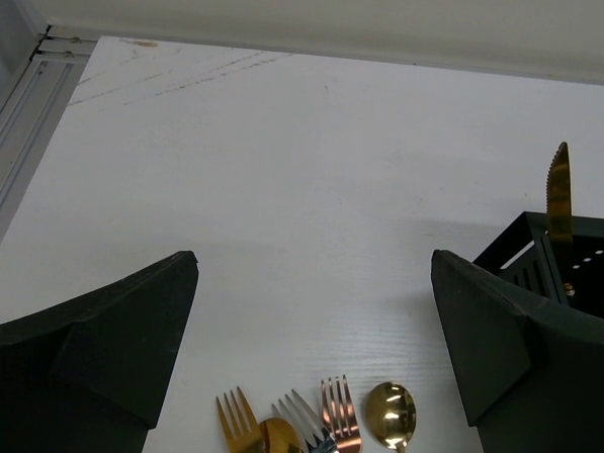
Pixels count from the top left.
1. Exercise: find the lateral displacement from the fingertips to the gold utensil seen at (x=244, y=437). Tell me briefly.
It comes to 0.052 m left.
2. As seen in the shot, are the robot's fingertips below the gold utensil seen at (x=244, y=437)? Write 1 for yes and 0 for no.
0.
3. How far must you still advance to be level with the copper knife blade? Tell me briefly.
Around 0.085 m to go.
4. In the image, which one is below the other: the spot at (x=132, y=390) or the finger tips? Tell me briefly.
The spot at (x=132, y=390) appears below the finger tips in the image.
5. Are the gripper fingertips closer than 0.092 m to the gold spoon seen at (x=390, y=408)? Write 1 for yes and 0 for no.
0
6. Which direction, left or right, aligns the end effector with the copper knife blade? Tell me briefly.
Right, judging by the image.
